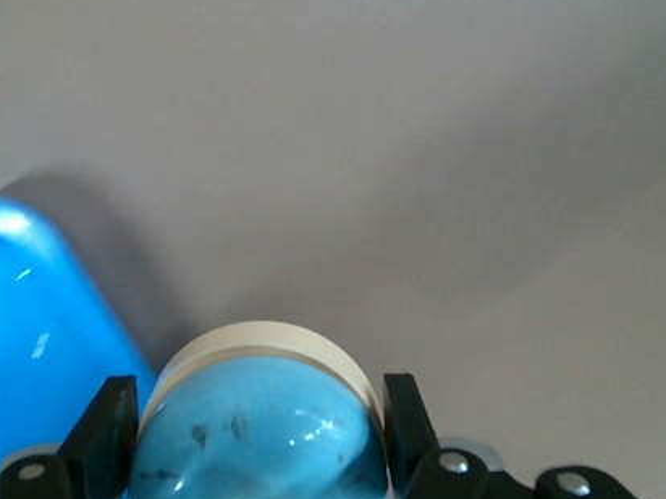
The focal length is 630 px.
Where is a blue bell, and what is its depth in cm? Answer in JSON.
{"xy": [256, 444], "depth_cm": 12.3}
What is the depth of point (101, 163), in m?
0.282
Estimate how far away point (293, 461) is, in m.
0.123
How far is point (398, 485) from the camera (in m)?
0.126
